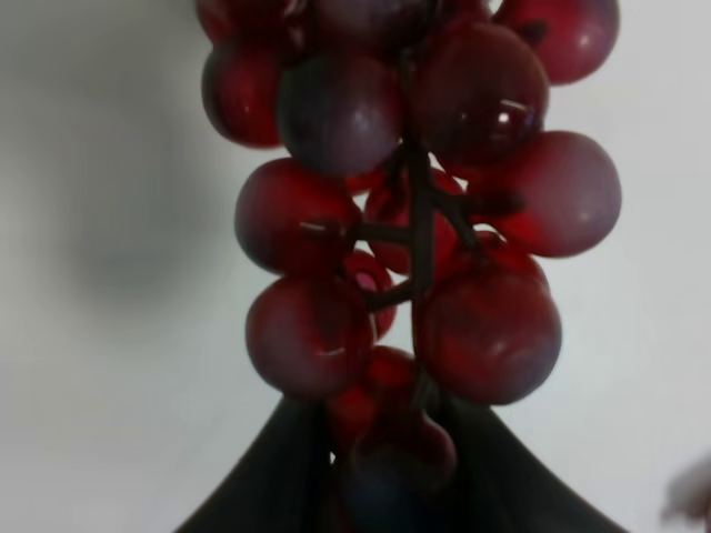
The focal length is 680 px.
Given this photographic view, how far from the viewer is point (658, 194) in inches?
8.34

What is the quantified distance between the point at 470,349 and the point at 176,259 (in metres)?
0.122

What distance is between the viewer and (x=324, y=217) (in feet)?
0.321

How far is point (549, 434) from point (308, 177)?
0.582 feet

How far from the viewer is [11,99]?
0.162 meters

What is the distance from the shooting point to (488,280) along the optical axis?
8.7 centimetres

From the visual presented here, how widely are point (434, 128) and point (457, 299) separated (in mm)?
22

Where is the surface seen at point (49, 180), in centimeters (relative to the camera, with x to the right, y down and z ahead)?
(-7.8, -2.2, 17.2)

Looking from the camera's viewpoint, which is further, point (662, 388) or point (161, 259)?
point (662, 388)

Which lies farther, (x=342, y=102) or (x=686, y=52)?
(x=686, y=52)

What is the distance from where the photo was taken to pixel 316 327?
0.292ft

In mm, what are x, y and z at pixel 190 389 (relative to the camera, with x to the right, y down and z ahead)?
(-51, 36, 204)

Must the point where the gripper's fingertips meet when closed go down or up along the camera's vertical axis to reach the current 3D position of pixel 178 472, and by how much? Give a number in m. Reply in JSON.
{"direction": "down", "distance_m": 0.037}

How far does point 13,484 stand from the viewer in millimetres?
204

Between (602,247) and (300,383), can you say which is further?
(602,247)

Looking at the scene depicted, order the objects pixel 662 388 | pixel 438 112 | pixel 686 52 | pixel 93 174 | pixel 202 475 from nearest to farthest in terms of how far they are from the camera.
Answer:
pixel 438 112 → pixel 93 174 → pixel 686 52 → pixel 202 475 → pixel 662 388

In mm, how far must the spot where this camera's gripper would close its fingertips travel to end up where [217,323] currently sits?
91

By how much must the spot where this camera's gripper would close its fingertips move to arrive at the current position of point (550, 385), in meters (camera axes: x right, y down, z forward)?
(0.062, 0.013, 0.113)

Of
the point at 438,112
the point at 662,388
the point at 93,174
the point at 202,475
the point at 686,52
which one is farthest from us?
the point at 662,388

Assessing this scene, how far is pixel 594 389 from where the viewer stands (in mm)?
238

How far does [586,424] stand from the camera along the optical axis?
0.244 m

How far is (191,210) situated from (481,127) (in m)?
0.118

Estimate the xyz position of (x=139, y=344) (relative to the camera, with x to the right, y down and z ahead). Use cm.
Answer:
(-6.3, 2.2, 19.5)

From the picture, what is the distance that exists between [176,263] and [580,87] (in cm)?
12.3

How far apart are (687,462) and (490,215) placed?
0.706 ft

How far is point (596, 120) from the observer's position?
19.7cm

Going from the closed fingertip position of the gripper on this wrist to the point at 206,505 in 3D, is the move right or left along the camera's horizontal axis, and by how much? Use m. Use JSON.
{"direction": "left", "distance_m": 0.022}
